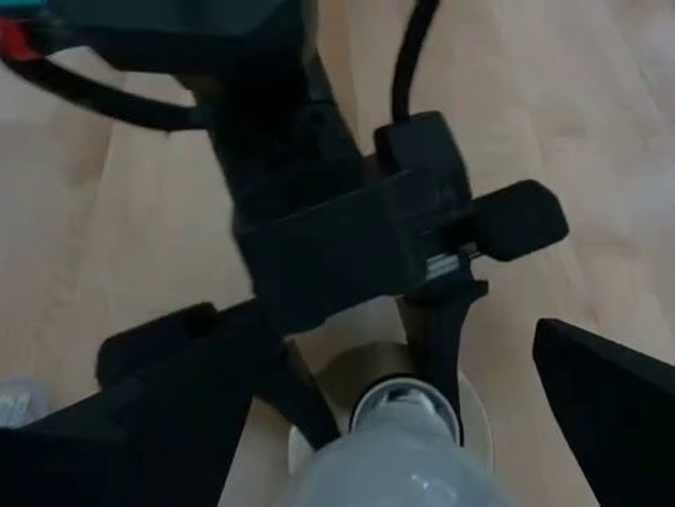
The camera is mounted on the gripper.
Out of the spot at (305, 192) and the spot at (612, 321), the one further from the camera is the spot at (612, 321).
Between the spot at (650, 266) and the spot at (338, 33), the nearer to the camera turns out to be the spot at (650, 266).
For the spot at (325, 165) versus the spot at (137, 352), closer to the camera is the spot at (325, 165).
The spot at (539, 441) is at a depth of 231 millimetres.
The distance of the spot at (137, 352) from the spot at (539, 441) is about 197 millimetres.
